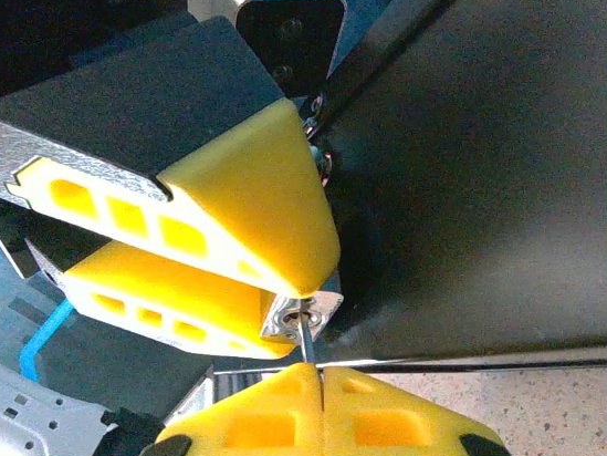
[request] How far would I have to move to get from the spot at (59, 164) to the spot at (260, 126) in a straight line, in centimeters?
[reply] Approximately 3.6 centimeters.
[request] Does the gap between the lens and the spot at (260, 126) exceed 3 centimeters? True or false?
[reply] True.
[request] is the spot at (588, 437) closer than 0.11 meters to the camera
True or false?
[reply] False.
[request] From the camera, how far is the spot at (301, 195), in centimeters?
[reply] Approximately 8.9 centimeters.
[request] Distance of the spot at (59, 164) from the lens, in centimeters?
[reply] Approximately 7.6 centimeters.
